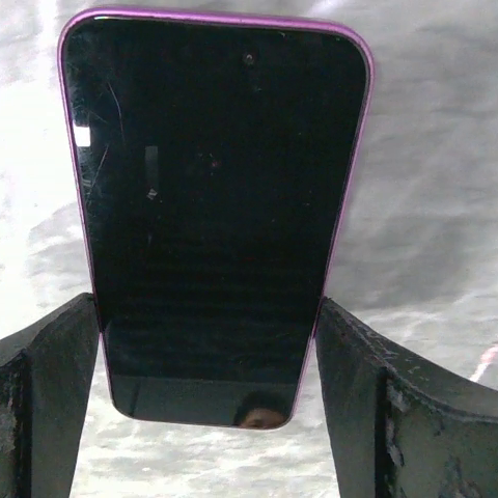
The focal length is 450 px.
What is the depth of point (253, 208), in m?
0.122
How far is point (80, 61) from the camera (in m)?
0.105
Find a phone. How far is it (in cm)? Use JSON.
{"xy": [215, 99], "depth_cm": 10.7}
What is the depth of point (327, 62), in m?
0.102
